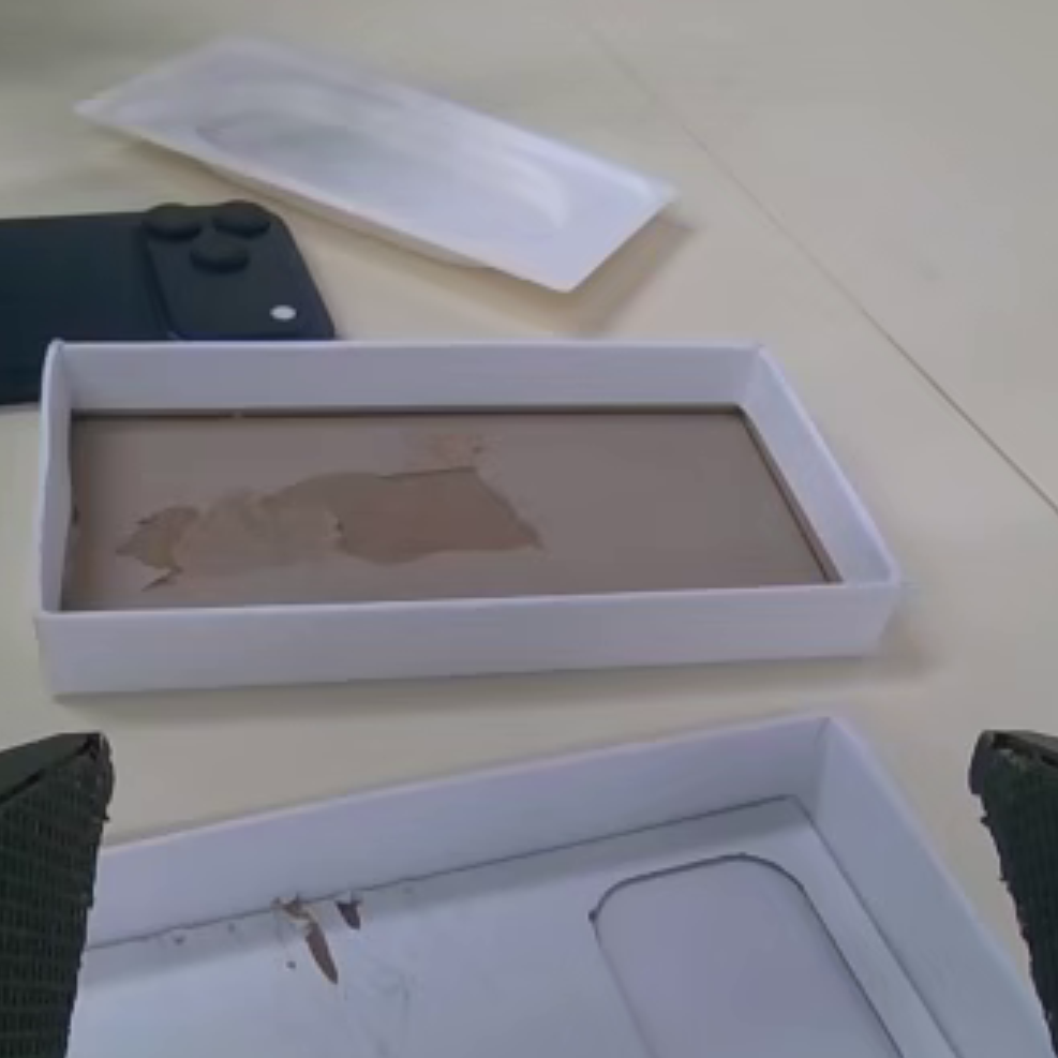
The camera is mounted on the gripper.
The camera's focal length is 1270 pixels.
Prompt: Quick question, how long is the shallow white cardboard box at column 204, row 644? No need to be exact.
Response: About 18 centimeters, I think.

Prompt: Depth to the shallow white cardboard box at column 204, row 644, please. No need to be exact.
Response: About 25 centimeters.

